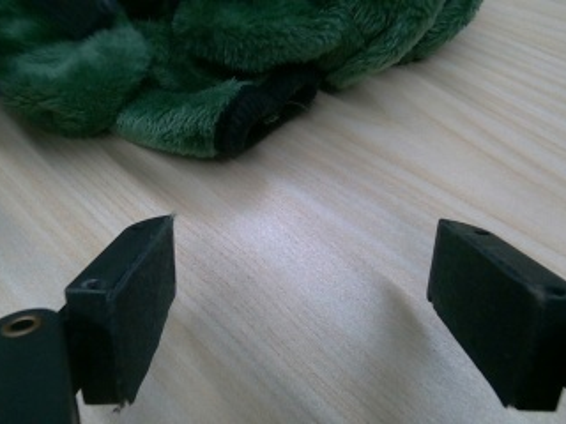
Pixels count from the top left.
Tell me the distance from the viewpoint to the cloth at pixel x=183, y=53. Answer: It's about 130 millimeters away.
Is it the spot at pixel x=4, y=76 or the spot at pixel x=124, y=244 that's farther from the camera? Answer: The spot at pixel x=4, y=76 is further away.
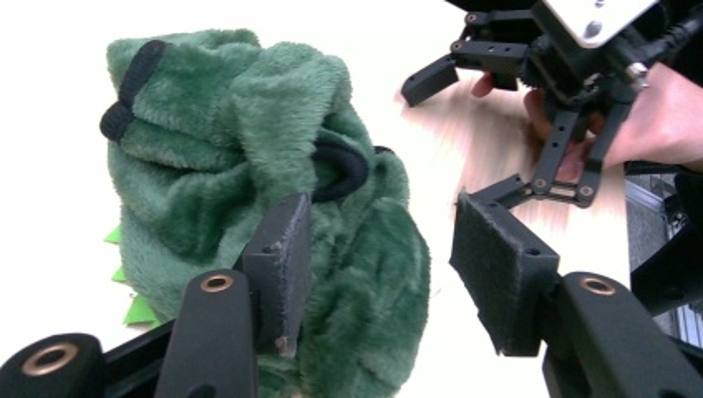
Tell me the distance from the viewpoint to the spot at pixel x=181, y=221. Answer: It's about 145 millimeters away.
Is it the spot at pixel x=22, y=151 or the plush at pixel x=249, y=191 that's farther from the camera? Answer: The spot at pixel x=22, y=151 is further away.
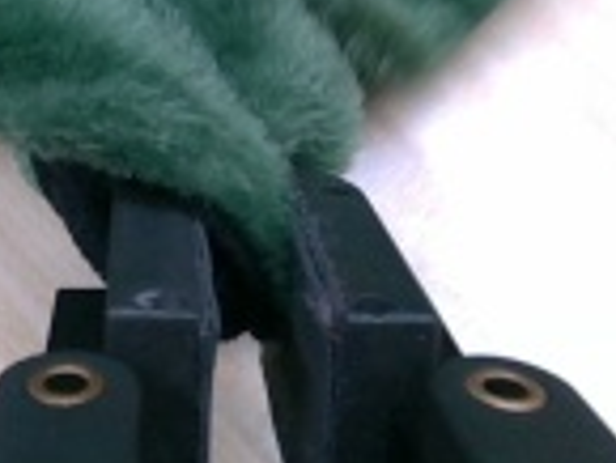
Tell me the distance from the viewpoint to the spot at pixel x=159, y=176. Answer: It's about 88 millimeters away.
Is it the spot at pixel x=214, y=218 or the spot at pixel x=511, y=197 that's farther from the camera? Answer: The spot at pixel x=511, y=197 is further away.
